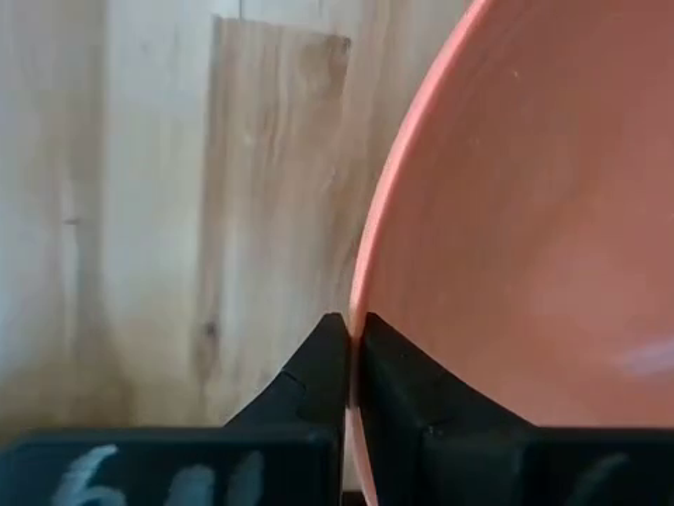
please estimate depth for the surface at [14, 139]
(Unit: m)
0.145 m
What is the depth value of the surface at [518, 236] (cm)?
13.6 cm
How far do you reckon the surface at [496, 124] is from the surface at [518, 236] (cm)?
3.6 cm
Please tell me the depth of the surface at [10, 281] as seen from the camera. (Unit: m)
0.158 m
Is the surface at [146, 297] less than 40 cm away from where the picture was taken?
Yes
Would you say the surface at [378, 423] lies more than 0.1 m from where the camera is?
No
